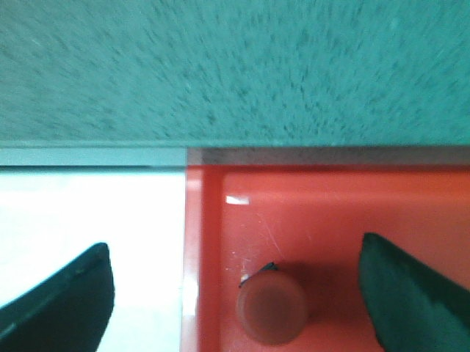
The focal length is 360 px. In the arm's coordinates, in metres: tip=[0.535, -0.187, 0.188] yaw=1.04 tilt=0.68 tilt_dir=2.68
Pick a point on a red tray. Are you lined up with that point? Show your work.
Red tray: pixel (302, 219)
Where the gripper would land if lowered vertically: (250, 275)
Offset right in the picture ≈ 0.039 m
Offset up in the picture ≈ 0.042 m
Picture right, in the arm's axes = (cos(yaw), sin(yaw)) = (cos(1.04), sin(1.04)) = (0.506, 0.862)
Picture up, in the arm's axes = (-sin(yaw), cos(yaw)) = (-0.862, 0.506)
Move = offset right · picture right + offset up · picture up = 0.039 · (0.506, 0.862) + 0.042 · (-0.862, 0.506) = (-0.016, 0.055) m
Goal = tip + move = (0.535, -0.187) + (-0.016, 0.055) = (0.519, -0.132) m
Distance to move = √((-0.016)² + 0.055²) = 0.057 m
Lined up (within 0.02 m)? 0.057 ≥ 0.02, so no
